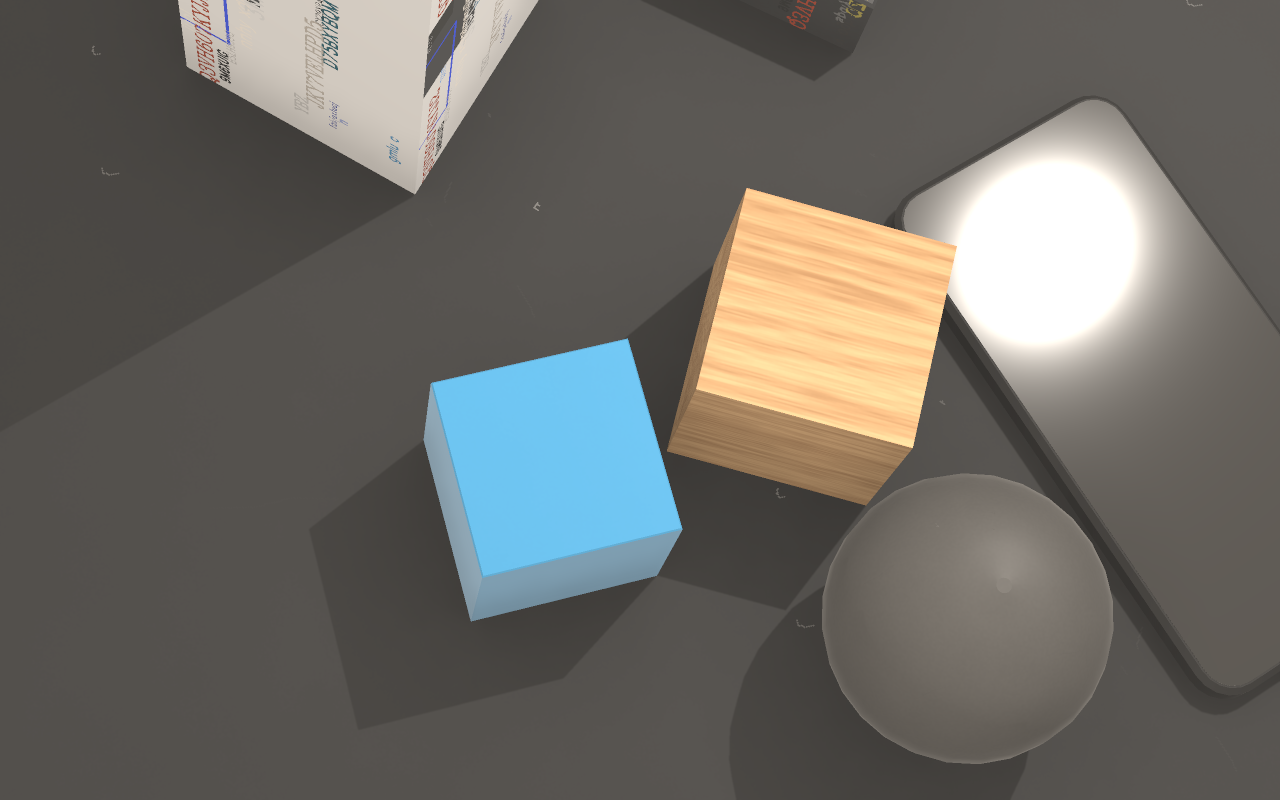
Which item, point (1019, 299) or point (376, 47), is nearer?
point (376, 47)

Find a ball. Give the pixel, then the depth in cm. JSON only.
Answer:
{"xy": [967, 618], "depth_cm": 53.2}

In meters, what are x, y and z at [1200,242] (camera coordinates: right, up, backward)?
(0.144, 0.040, -0.629)

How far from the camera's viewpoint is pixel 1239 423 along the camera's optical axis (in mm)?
615

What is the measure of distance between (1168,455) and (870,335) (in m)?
0.10

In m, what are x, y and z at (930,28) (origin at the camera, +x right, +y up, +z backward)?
(0.077, 0.098, -0.647)

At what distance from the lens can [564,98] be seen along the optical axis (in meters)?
0.63

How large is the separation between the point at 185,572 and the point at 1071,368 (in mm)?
224

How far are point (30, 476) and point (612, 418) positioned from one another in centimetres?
14.2

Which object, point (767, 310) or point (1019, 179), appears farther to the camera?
point (1019, 179)

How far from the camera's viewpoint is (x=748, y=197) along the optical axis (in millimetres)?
570

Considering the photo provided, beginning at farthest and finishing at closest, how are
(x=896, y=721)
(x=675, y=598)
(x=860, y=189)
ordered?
(x=860, y=189), (x=675, y=598), (x=896, y=721)

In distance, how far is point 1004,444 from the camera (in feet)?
2.02

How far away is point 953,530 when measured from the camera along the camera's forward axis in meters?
0.54

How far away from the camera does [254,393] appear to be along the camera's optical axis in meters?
0.59

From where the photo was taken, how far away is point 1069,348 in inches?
24.23

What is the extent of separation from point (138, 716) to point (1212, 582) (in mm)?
261

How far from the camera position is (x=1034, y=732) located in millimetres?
546
